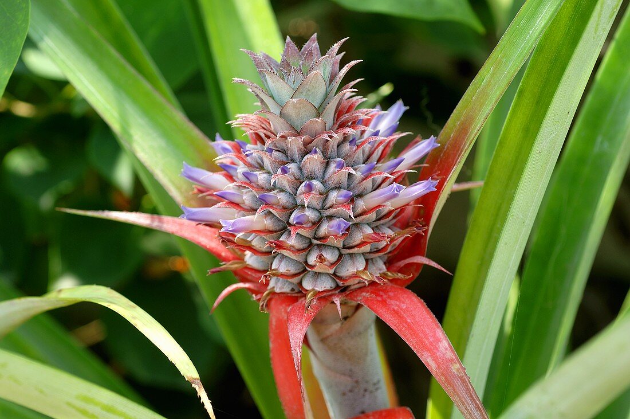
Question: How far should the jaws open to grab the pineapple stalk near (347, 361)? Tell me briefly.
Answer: The width of the pineapple stalk near (347, 361) is 28 mm.

